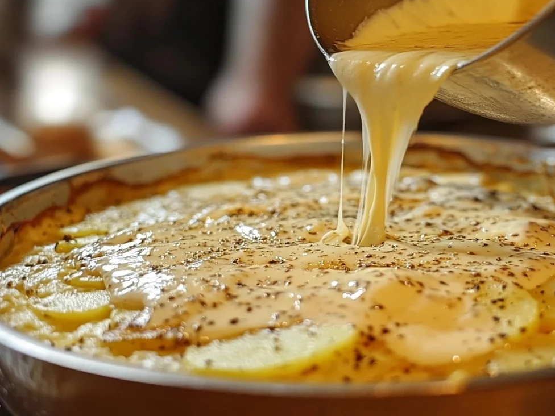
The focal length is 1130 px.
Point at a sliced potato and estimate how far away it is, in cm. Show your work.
Position in the image: (270, 352)
Opposite edges: (184, 365), (357, 338)
Size in the image = sqrt((357 - 184)^2 + (365 - 338)^2) = 175 px
Actual size: about 6.0 cm
Depth = focal length * actual size / size in the image = 1130 * 6.0 / 175 = 38.7 cm
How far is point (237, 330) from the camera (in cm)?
40.5
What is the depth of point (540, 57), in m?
0.42
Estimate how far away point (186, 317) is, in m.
0.41
